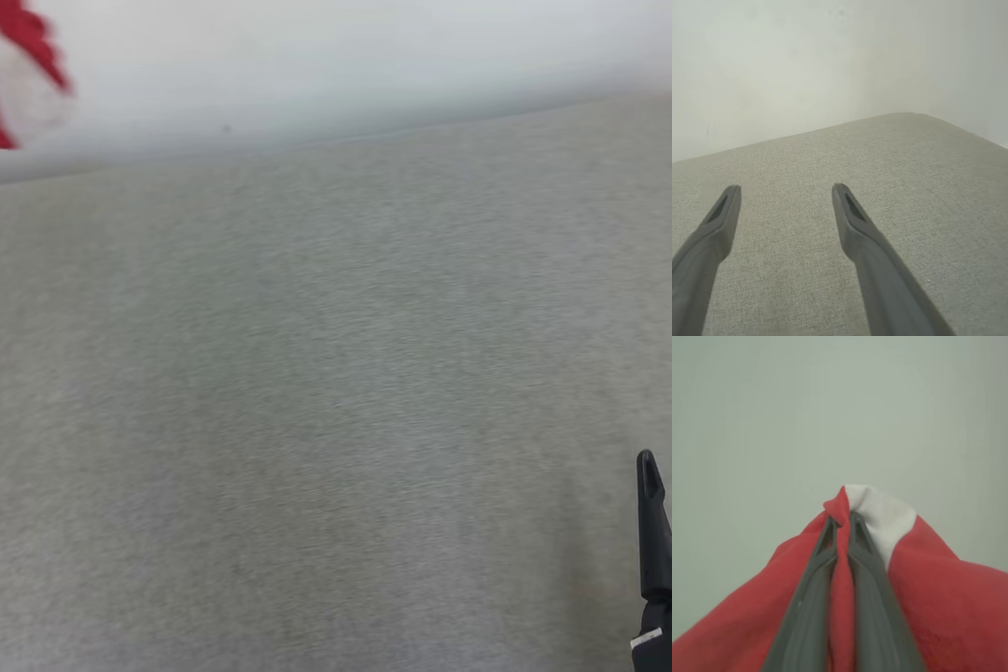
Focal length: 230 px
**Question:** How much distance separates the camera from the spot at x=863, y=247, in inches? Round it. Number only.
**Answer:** 3

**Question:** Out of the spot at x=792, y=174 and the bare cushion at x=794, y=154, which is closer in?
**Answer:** spot at x=792, y=174

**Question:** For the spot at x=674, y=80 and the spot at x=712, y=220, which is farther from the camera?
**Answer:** spot at x=674, y=80

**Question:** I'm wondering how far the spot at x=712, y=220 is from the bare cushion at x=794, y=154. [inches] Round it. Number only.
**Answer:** 11

